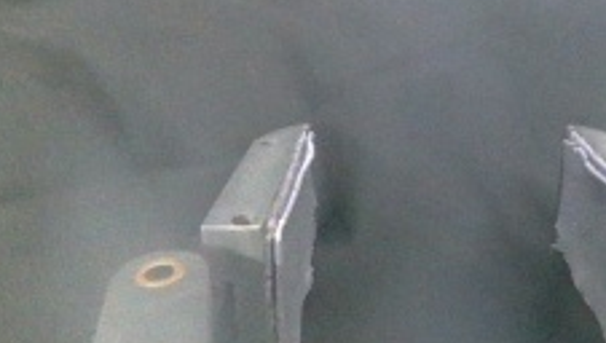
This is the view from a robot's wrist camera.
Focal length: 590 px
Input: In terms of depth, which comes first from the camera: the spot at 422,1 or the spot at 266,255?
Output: the spot at 266,255
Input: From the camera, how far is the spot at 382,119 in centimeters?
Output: 15.1 cm
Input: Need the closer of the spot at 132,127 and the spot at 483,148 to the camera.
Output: the spot at 483,148
